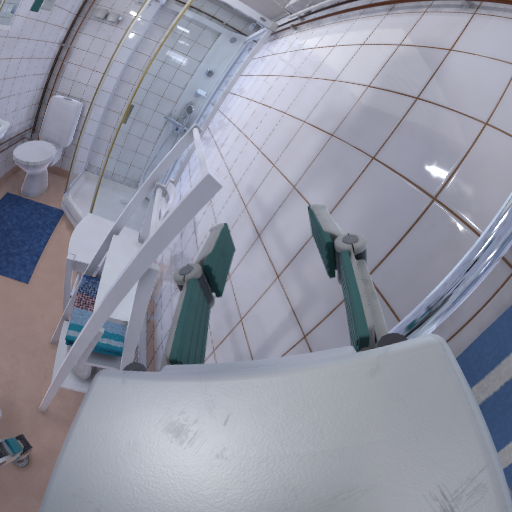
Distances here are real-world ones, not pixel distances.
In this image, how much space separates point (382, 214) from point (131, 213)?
2.315 feet

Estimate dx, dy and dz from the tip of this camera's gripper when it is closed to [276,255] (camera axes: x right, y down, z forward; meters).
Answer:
(0.036, 0.010, 0.388)

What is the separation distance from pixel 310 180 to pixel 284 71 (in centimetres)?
69.0

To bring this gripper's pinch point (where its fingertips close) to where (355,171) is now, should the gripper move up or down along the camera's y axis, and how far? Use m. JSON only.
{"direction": "up", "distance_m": 0.146}

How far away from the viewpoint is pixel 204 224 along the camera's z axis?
102.8 centimetres

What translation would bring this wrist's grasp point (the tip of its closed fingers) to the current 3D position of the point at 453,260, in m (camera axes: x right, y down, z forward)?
(0.237, 0.017, 0.076)

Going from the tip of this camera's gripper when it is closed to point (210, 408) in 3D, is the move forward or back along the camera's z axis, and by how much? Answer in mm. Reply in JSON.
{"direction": "back", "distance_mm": 126}

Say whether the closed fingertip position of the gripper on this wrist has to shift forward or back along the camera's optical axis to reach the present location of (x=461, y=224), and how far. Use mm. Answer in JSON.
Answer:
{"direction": "forward", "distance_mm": 75}

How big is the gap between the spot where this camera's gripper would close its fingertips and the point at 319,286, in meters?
0.285

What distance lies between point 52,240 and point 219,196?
150.3 cm

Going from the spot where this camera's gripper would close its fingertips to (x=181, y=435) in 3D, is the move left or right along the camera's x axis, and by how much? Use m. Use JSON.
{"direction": "left", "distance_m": 0.025}

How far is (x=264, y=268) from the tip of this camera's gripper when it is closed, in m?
0.414

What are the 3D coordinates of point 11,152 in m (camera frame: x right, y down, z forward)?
(-2.238, -0.947, 1.390)

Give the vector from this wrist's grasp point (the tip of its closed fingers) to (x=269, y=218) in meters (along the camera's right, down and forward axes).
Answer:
(0.024, -0.083, 0.456)

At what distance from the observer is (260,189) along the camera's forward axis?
712 mm

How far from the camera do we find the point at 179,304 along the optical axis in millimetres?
111

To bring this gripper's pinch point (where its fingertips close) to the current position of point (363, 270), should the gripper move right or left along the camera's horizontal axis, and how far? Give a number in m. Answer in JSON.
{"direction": "right", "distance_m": 0.040}

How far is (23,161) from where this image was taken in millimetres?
1239

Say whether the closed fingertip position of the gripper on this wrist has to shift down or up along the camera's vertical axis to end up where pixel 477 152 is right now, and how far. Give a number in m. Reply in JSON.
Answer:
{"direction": "up", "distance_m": 0.132}

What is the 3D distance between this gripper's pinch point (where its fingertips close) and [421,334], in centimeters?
15.1
